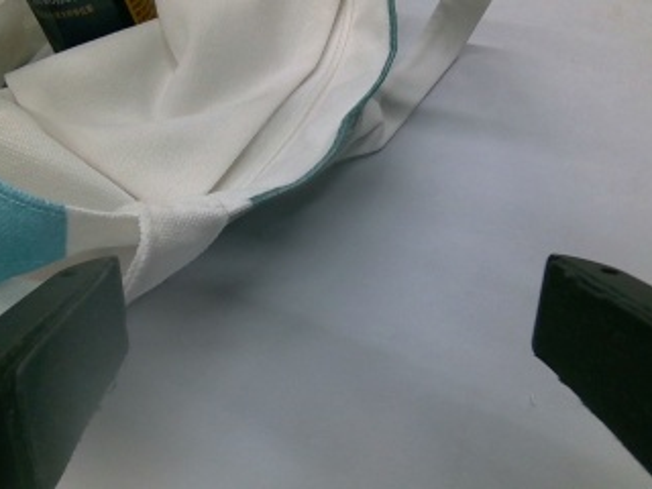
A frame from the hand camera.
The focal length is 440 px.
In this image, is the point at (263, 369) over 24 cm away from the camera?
No
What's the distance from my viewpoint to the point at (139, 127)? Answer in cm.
Approximately 15.6 cm
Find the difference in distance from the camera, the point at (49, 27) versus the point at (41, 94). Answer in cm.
Approximately 2.7 cm
